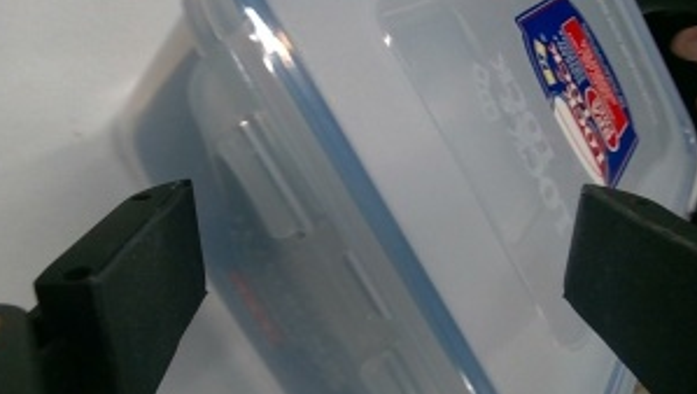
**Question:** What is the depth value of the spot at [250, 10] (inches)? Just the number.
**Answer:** 3.1

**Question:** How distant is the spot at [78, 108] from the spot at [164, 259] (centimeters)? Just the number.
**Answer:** 6.0

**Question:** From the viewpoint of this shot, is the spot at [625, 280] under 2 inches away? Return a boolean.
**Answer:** false

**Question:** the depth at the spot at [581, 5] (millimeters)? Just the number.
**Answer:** 154

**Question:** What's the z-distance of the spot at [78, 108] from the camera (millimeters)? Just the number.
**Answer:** 121

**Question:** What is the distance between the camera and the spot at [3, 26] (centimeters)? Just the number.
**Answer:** 11.6

